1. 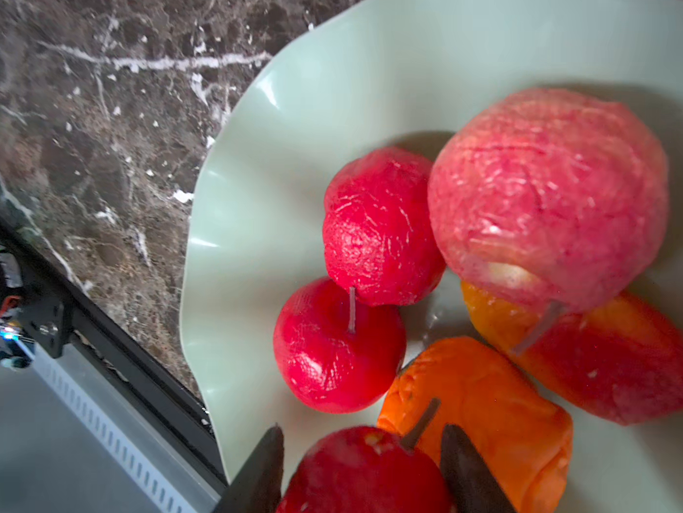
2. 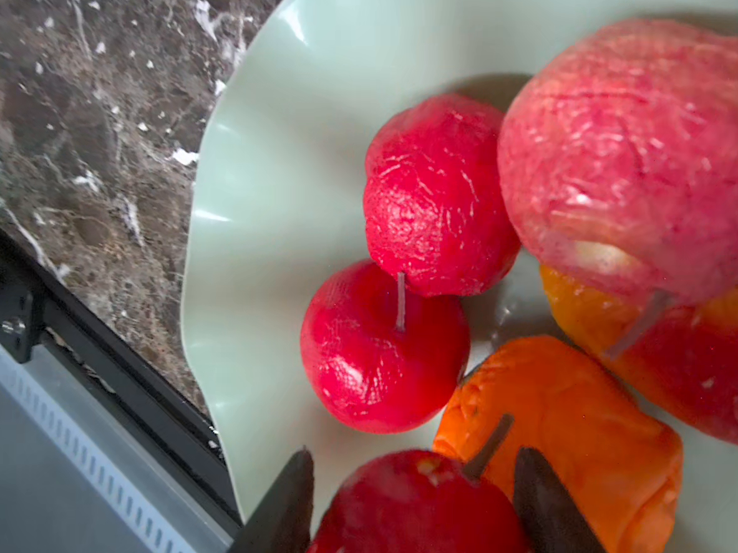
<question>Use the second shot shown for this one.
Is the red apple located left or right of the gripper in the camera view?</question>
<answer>right</answer>
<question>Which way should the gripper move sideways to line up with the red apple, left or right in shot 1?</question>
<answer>right</answer>
